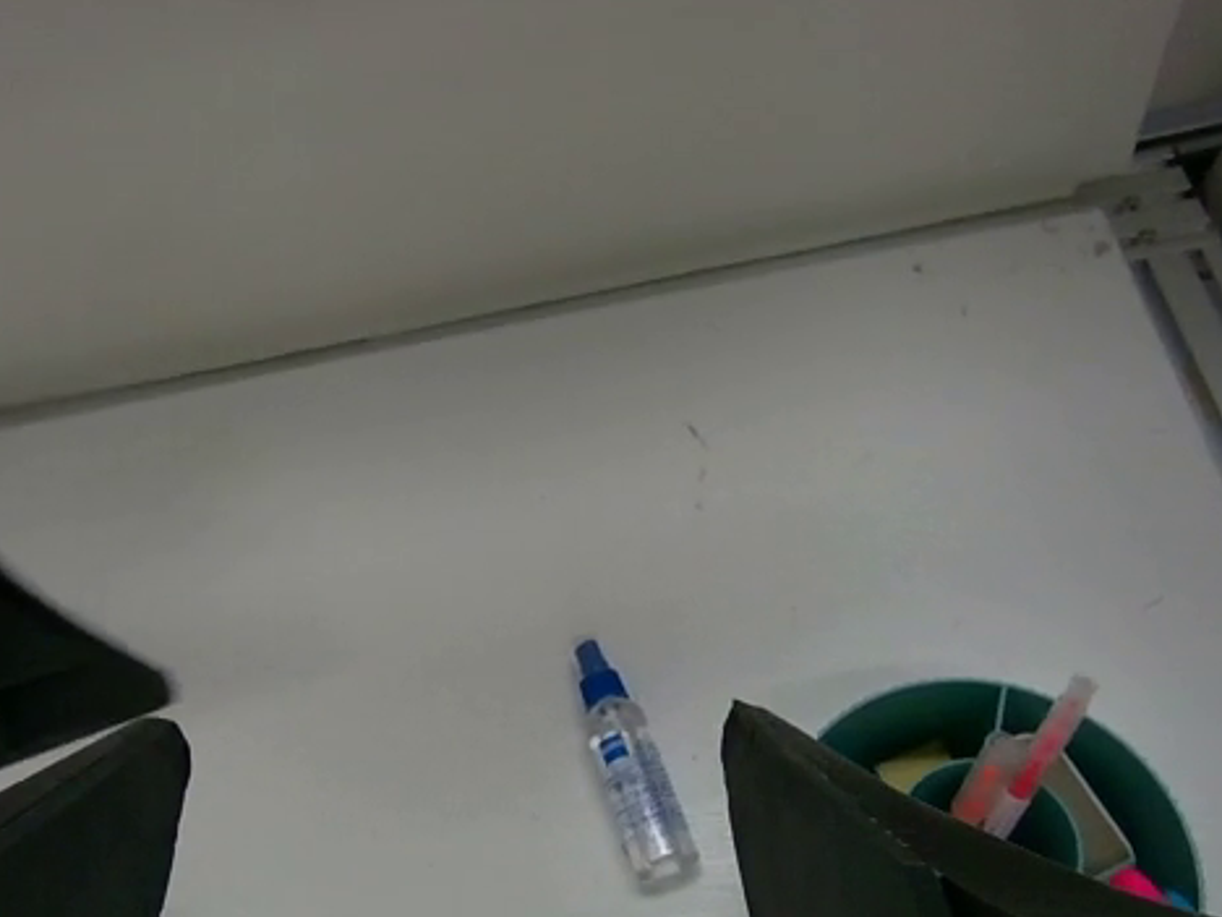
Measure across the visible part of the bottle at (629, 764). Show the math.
Actual span ~ 13.7 cm
Edges: (585, 640), (672, 884)
Span in pixels = sqrt((672 - 585)**2 + (884 - 640)**2) = 259 px
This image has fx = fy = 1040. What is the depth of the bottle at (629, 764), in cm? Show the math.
Distance from the camera = focal length * actual span / span in pixels = 1040 * 13.7 / 259 = 55.0 cm
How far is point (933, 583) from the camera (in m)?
0.538
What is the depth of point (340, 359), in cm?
73.0
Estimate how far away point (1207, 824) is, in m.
0.452
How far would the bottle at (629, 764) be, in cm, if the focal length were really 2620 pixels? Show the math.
Distance from the camera = focal length * actual span / span in pixels = 2620 * 13.7 / 259 = 138.6 cm
